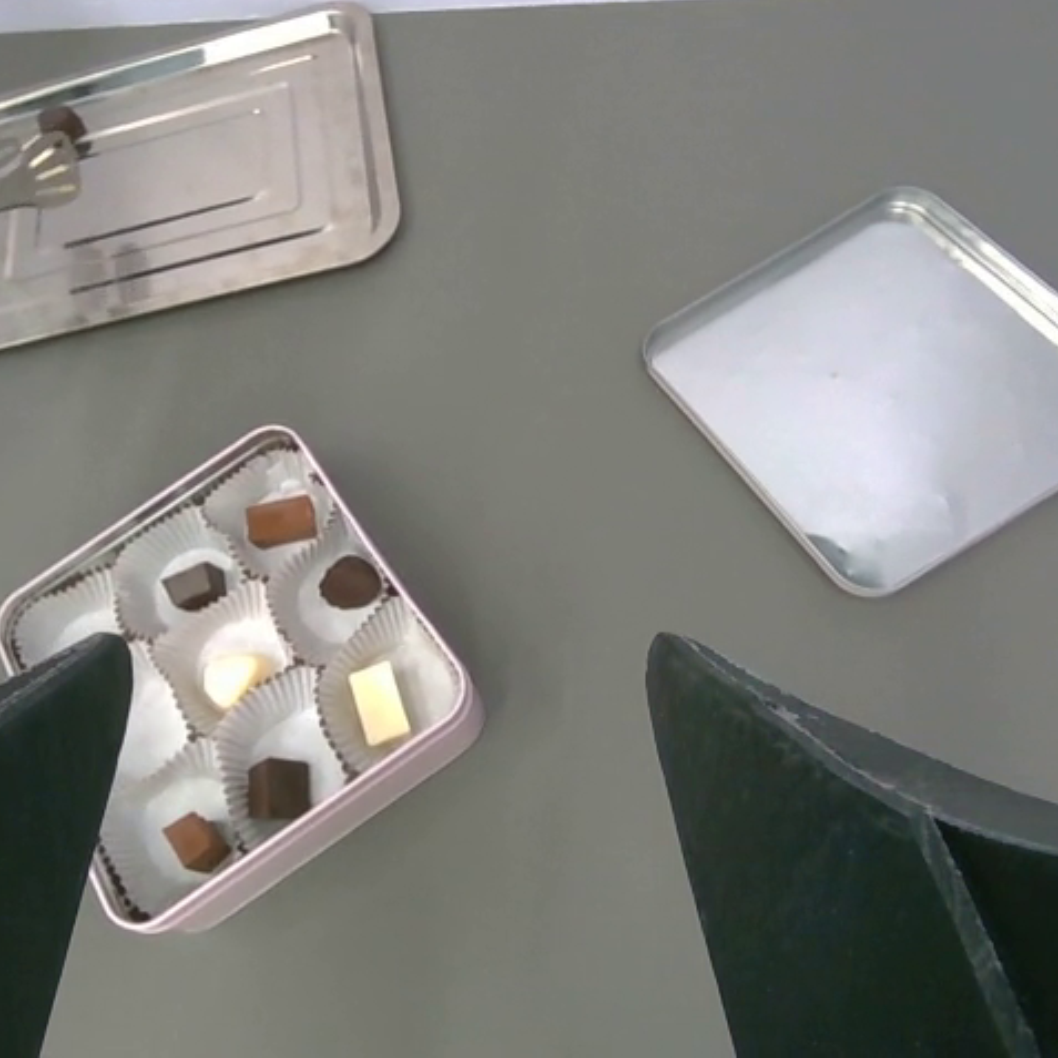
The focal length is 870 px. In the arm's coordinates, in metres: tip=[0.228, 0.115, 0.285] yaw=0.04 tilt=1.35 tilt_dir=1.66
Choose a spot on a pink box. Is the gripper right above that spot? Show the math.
Pink box: pixel (415, 755)
Spot straight below the gripper: (518, 848)
Error right in the picture: about -0.039 m
Error up in the picture: about 0.034 m
Picture right, in the arm's axes = (cos(yaw), sin(yaw)) = (cos(0.04), sin(0.04)) = (0.999, 0.040)
Picture up, in the arm's axes = (-sin(yaw), cos(yaw)) = (-0.040, 0.999)
Move = error right * picture right + error up * picture up = -0.039 * (0.999, 0.040) + 0.034 * (-0.040, 0.999) = (-0.040, 0.032) m
New position = tip + move = (0.228, 0.115) + (-0.040, 0.032) = (0.188, 0.147) m
Length of the move = sqrt((-0.040)^2 + 0.032^2) = 0.051 m
Lined up (within 0.02 m)? 0.051 >= 0.02, so no
